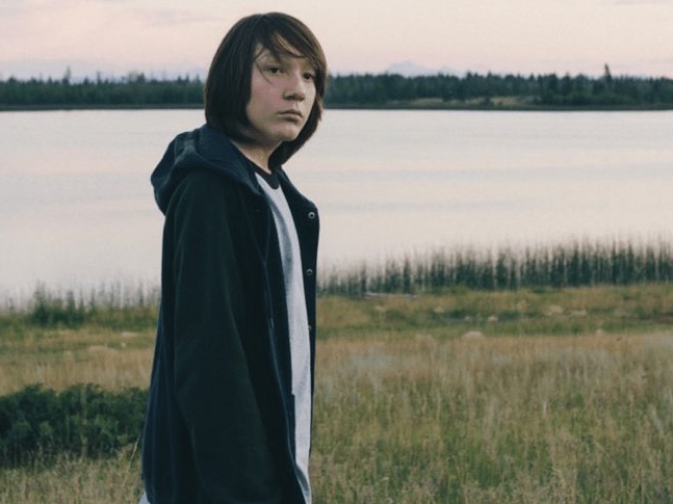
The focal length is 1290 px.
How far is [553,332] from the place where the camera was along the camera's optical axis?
62.2ft

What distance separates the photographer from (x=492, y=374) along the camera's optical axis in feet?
32.9

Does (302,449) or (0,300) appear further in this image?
(0,300)

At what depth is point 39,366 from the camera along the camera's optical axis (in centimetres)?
1292

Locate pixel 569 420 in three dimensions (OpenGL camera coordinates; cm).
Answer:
(139, -101, -776)

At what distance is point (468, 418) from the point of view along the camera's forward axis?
787 cm

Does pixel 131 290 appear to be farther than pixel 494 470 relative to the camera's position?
Yes

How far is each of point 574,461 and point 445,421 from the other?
1587mm

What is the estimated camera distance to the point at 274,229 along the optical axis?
2.85m

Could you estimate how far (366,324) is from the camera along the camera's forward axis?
2029 centimetres

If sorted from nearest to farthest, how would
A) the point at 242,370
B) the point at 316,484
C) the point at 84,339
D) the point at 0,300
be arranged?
1. the point at 242,370
2. the point at 316,484
3. the point at 84,339
4. the point at 0,300

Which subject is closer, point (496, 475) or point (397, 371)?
point (496, 475)

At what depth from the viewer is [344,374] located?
391 inches

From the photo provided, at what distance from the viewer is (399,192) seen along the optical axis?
61.5m

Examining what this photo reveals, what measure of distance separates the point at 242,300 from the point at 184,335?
0.47 ft

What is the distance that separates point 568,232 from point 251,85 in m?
39.0

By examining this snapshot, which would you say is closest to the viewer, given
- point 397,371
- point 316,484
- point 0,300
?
point 316,484

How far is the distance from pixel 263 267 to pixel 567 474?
3687 mm

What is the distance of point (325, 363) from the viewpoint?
1197 cm

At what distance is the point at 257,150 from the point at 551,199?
2183 inches

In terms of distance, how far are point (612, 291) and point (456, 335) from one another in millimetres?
6871

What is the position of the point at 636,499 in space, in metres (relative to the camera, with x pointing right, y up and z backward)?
(1.36, -1.13, -5.92)

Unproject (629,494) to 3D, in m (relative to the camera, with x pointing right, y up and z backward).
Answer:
(1.35, -1.11, -5.96)
